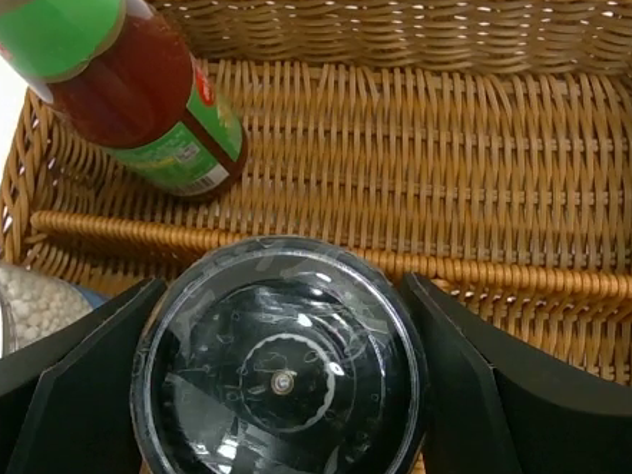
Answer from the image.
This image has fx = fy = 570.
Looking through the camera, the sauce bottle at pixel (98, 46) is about 15.7 cm away.
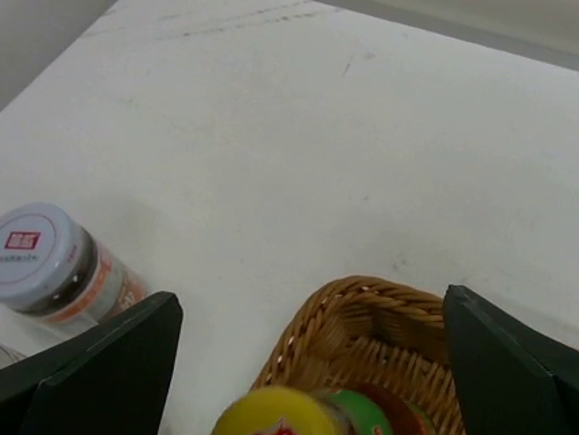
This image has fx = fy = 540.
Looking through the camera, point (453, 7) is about 45.8 cm away.
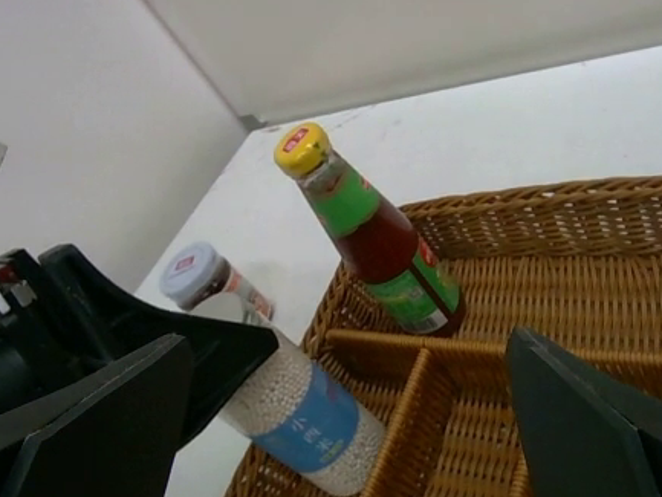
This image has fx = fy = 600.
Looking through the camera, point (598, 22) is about 57.4 cm away.
